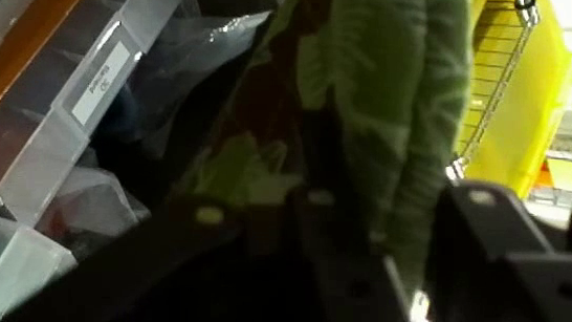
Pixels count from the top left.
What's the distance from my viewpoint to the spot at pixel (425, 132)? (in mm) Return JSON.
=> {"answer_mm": 131}
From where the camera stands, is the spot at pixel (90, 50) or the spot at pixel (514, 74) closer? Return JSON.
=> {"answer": "spot at pixel (90, 50)"}
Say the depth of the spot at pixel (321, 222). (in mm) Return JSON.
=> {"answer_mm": 122}
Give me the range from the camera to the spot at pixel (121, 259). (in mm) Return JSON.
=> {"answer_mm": 107}
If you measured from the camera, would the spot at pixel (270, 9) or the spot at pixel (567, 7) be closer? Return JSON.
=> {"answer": "spot at pixel (270, 9)"}
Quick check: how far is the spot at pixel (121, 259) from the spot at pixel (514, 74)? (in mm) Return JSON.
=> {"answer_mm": 1231}
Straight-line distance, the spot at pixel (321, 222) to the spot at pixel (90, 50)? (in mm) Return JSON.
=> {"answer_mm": 524}
